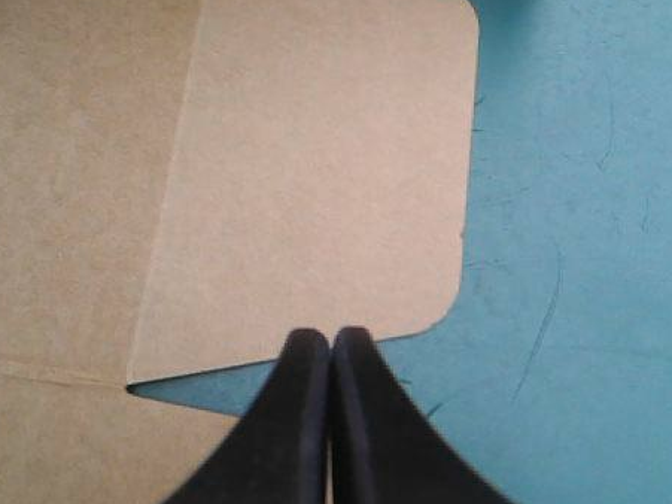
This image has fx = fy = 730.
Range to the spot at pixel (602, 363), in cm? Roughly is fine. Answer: Maybe 23 centimetres.
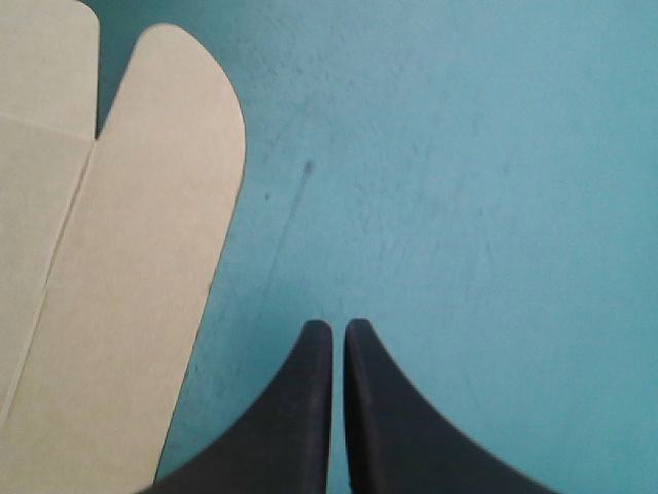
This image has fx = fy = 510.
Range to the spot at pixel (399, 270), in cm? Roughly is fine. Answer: Maybe 37 centimetres.
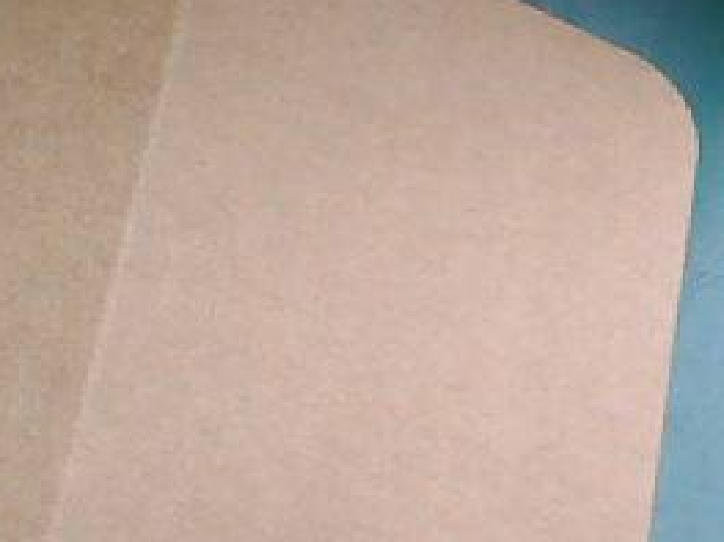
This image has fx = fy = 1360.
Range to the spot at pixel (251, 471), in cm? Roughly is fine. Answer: Maybe 23 centimetres.
